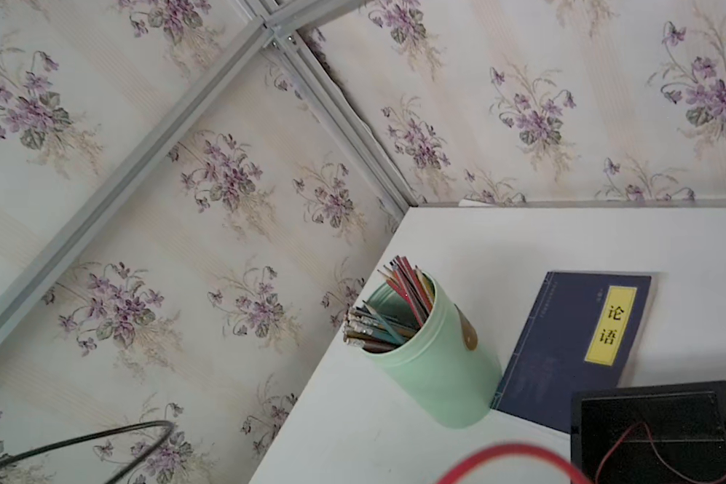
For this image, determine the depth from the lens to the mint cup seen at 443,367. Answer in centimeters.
51.3

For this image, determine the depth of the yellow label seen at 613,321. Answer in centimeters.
53.3

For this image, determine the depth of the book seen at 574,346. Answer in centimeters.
54.3

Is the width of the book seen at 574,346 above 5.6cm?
yes

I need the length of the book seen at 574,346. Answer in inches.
7.1

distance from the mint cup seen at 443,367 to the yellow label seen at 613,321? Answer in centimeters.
19.2

